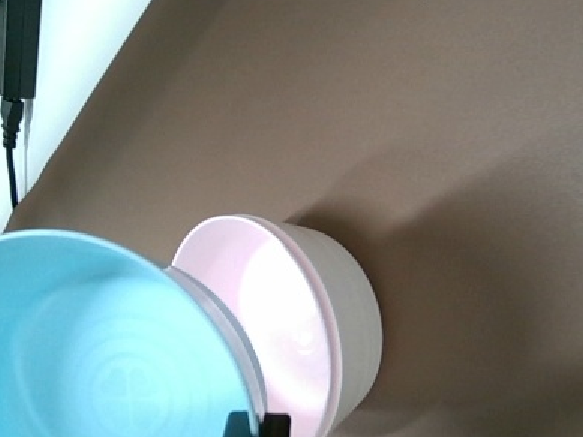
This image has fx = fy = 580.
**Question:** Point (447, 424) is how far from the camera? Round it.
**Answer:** ~25 cm

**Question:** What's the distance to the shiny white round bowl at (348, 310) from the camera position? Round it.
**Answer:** ~24 cm

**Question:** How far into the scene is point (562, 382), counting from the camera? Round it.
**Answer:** ~21 cm

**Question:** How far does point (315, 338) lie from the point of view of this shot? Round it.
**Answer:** ~29 cm

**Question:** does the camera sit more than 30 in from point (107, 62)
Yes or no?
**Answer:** no

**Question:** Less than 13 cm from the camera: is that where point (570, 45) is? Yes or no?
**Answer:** no

